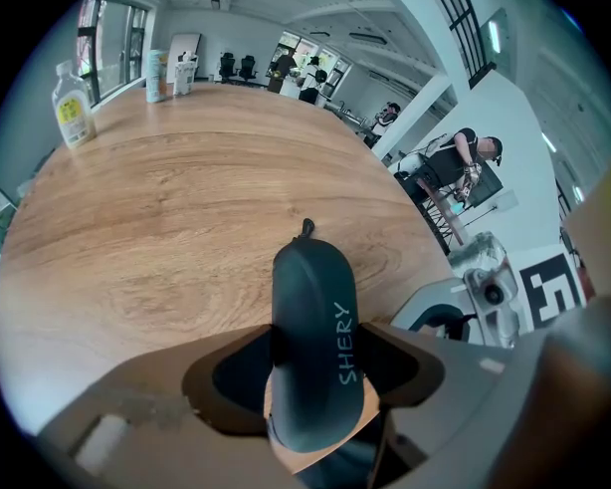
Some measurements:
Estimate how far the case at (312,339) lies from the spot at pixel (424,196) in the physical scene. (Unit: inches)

67.5 inches.

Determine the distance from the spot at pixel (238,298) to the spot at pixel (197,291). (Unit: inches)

1.4 inches.

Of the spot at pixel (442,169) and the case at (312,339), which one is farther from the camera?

The spot at pixel (442,169).

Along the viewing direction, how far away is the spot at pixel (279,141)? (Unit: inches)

10.4 inches.

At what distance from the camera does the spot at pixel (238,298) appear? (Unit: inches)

4.6 inches.

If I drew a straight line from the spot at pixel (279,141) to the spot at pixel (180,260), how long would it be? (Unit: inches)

10.6 inches.

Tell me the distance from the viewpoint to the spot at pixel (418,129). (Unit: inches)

109.8 inches.

